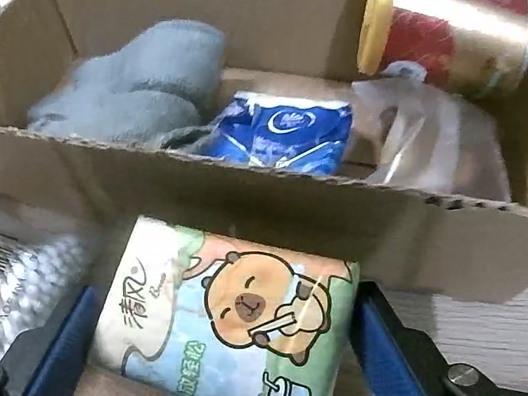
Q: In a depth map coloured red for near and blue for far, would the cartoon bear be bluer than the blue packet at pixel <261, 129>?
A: no
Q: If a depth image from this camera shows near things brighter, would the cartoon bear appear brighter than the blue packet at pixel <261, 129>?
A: yes
